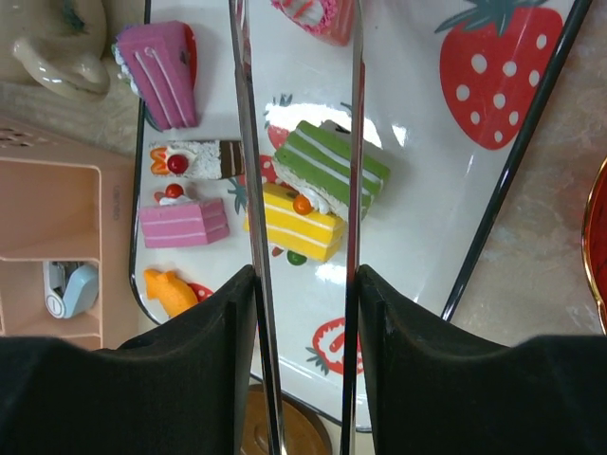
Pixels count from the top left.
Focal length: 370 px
**Question:** What should the robot do to move the green cake at 313,160 to where the tray at 427,227 is? Give the distances along the camera's left/right, up/down and forward/back. Measure in inches.
**Answer:** right 2.9 / down 1.5 / forward 0.7

**Question:** Moving the yellow cake at 313,236 toward the tray at 427,227: is that a move to the left or to the right in this view?
**Answer:** right

**Question:** Does the yellow cake at 313,236 need to move down or up in the image so that it reaches the green cake at 313,160?
**Answer:** up

**Question:** Along the gripper's pointing axis, does a displacement of 4.1 inches bring the fingertips beyond the plane level with the yellow cake at 313,236? Answer yes or no.
**Answer:** yes

